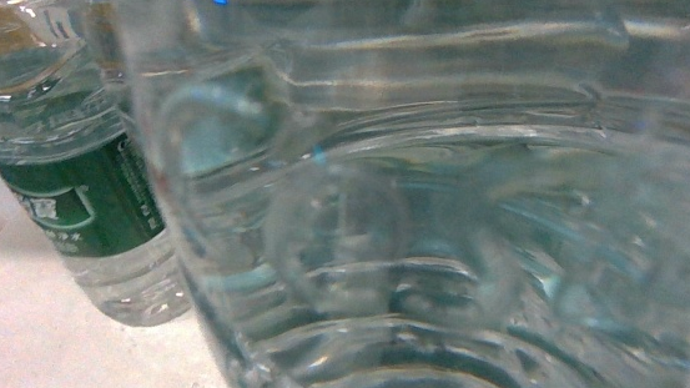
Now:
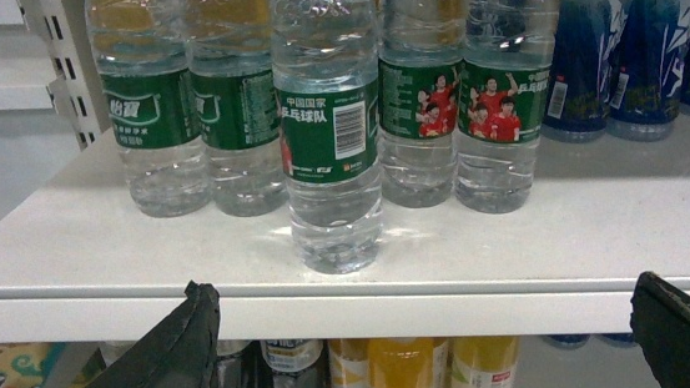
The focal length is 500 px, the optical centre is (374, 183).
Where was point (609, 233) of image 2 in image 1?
out of view
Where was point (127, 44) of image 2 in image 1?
[4, 112]
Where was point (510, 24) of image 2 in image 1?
out of view
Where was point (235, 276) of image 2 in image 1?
out of view
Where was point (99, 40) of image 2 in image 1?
out of view
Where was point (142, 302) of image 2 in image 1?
out of view
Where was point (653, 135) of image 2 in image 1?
out of view
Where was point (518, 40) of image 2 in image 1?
out of view
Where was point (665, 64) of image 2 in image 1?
out of view
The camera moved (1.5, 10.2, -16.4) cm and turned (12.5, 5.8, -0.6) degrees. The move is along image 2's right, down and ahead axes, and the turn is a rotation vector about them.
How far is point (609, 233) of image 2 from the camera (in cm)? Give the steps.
Match in image 1: out of view, so can't triangulate
Estimated depth: about 37.2 cm
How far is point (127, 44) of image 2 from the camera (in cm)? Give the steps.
Match in image 1: (4, 112)
Lens distortion: small
With the camera's turn undone = (4, 112) rotated by (-12.5, -5.8, 0.6) degrees = (-77, 216)
Parallax in x = -77 - 127 = -204 px
Pixels from centre = -77 - 374 = -451 px
Depth = (focal length * move right - pixels from centre * move ahead) / parallax = (500 * 1.5 - (-451) * (-16.4)) / (-204) = (750 - 7396.4) / (-204) = -6646.4 / (-204) = 32.6 cm
